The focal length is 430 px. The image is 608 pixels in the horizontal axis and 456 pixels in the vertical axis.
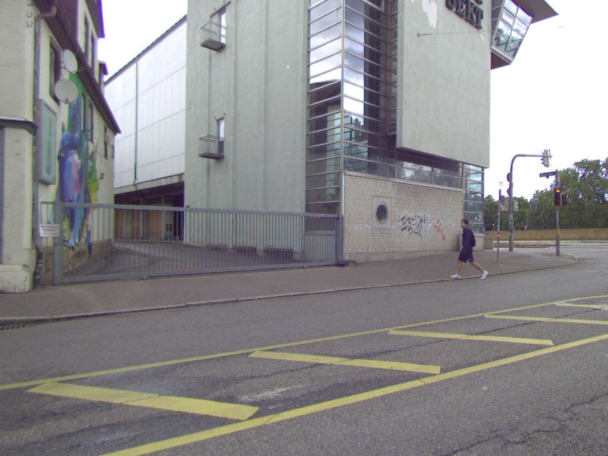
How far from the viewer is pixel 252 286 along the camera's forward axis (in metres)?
10.7

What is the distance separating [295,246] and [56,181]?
30.8 ft

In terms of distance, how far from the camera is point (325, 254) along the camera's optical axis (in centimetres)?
1797

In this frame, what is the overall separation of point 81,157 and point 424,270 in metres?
13.1

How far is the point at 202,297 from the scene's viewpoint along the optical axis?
9.56m

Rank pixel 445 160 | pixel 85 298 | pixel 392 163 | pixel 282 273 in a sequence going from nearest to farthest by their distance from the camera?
pixel 85 298 → pixel 282 273 → pixel 392 163 → pixel 445 160

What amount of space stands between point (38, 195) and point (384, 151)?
13.5m

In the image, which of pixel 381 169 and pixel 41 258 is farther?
pixel 381 169

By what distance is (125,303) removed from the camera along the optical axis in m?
8.91

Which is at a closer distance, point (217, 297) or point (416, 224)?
point (217, 297)

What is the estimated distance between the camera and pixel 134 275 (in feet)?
40.8

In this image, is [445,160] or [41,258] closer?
[41,258]

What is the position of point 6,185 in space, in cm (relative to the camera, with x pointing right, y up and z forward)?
(-645, 89, 999)

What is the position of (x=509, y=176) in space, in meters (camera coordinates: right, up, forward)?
(12.64, 3.04, 25.25)

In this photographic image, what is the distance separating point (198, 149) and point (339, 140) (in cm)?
1229

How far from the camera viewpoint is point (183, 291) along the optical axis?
1009 centimetres

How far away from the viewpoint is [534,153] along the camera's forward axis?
90.6 feet

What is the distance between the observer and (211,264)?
51.3 feet

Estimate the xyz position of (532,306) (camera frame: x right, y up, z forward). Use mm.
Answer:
(4144, -1365, 7422)

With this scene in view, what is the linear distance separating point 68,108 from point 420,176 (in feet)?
50.4

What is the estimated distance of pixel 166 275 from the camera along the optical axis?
12.6 meters

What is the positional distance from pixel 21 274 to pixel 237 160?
14565 millimetres

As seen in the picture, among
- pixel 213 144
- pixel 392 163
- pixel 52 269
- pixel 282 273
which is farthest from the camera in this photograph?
pixel 213 144
